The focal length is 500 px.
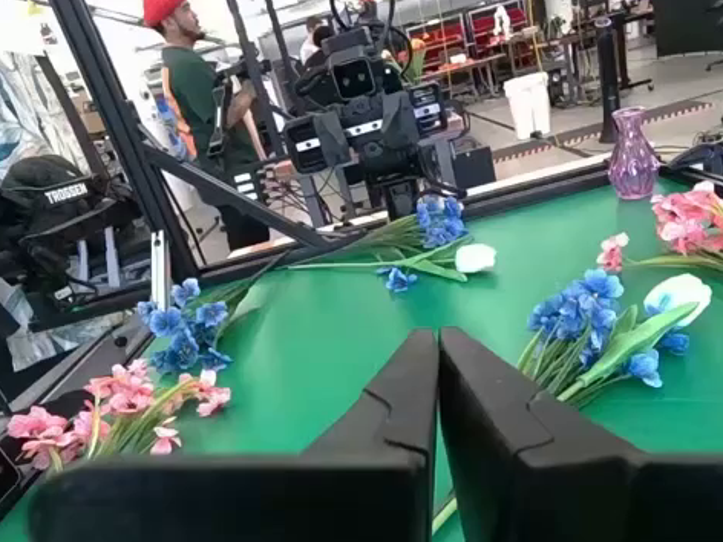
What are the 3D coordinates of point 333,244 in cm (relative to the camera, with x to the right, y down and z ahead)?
(-4.1, -4.0, 74.7)

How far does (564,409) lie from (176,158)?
0.78 meters

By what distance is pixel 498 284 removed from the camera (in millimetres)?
506

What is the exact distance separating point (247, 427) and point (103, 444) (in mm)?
112

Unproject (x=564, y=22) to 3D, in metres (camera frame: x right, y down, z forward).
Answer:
(1.901, -2.328, 4.525)

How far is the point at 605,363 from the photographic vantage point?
0.34 m

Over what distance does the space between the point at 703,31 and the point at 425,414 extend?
5766 mm

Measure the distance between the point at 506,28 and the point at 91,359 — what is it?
4957 millimetres

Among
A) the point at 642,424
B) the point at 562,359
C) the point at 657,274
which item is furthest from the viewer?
the point at 657,274

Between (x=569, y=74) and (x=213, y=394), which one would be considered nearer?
(x=213, y=394)

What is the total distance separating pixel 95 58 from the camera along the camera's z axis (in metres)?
0.68

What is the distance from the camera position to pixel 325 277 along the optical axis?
668mm

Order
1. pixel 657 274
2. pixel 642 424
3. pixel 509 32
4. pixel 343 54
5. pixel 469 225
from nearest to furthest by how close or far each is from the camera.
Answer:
pixel 642 424
pixel 657 274
pixel 343 54
pixel 469 225
pixel 509 32

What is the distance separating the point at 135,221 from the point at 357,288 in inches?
15.27

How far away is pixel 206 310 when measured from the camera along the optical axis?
593 millimetres

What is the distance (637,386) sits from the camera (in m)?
0.32

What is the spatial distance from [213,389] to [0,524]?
0.577ft

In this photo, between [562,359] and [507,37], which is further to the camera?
[507,37]

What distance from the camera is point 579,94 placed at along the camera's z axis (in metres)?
4.75

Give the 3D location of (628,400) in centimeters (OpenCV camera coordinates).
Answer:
(17.1, 8.3, 31.0)

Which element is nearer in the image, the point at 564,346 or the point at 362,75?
the point at 564,346

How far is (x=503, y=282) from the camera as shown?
50.7 cm

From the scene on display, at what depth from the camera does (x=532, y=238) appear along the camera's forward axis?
0.60m
